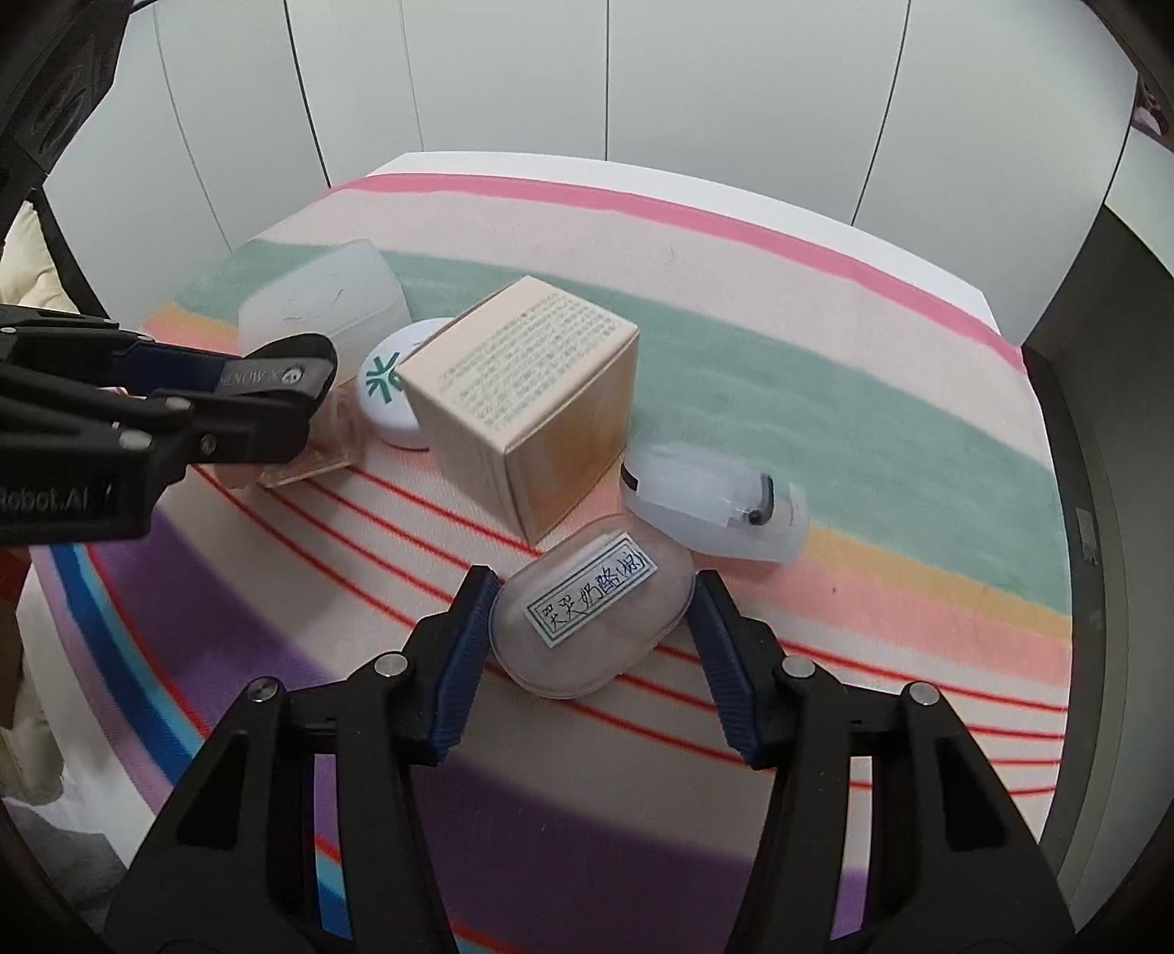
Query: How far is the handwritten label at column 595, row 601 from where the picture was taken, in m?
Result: 0.106 m
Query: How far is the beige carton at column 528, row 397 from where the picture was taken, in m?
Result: 0.101 m
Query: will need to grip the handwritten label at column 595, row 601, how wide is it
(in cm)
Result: 1.3 cm
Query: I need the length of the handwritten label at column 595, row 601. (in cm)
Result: 3.3 cm
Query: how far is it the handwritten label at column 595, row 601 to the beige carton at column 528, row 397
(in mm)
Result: 51 mm
